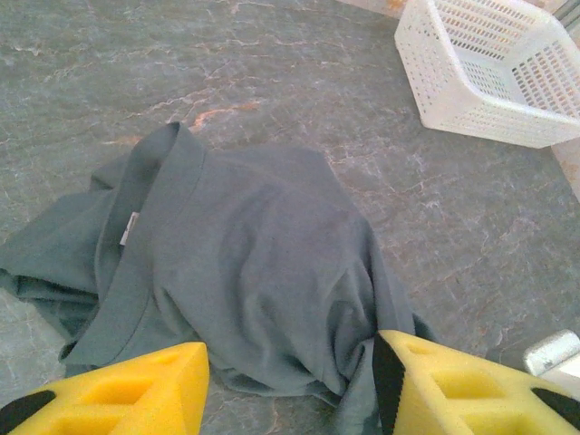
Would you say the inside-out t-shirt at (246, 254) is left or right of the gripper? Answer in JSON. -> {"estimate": "left"}
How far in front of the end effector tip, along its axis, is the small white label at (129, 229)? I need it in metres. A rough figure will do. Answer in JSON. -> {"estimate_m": 0.15}
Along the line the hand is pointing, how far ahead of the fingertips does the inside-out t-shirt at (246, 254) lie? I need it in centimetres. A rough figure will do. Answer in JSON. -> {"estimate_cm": 14}
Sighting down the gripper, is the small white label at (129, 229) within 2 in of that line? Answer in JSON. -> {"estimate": false}
